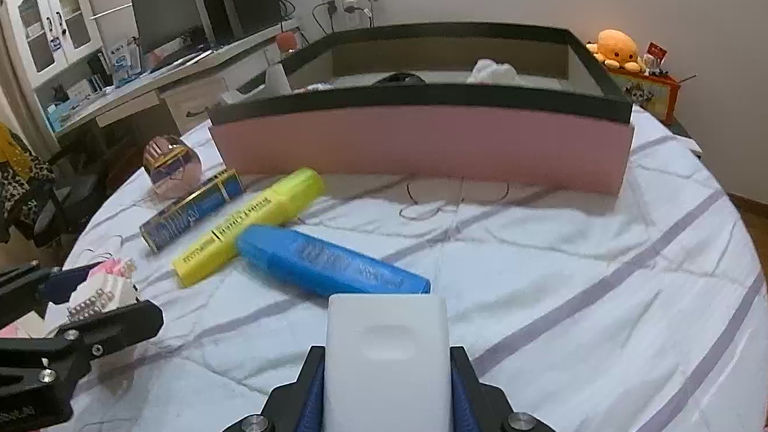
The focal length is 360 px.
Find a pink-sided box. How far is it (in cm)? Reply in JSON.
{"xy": [562, 129], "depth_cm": 15.7}
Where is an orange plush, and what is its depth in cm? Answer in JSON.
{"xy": [614, 49], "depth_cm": 75.0}
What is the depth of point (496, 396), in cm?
8.8
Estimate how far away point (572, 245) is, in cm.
14.8
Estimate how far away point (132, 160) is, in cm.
185.0
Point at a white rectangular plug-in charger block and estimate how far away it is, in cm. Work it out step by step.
Location: (386, 355)
Opposite edges: (325, 371), (450, 371)
Size in pixels = 450 − 325 = 125 px
Physical size ≈ 3.7 cm
Distance = focal length × physical size / size in pixels = 360 × 3.7 / 125 = 10.7 cm
